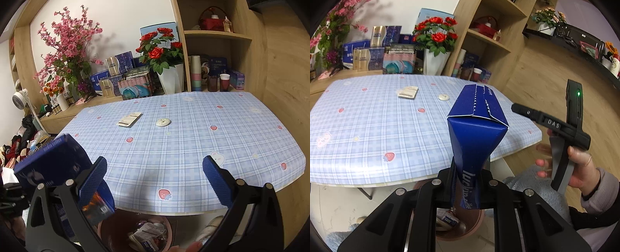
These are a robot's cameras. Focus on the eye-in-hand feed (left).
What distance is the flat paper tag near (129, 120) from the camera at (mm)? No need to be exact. The camera is 500 mm from the flat paper tag near (129, 120).
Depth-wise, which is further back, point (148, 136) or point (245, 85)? Point (245, 85) is further away.
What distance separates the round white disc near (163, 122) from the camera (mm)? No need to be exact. About 442 mm.
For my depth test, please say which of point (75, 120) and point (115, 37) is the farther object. Point (115, 37), I'd say.
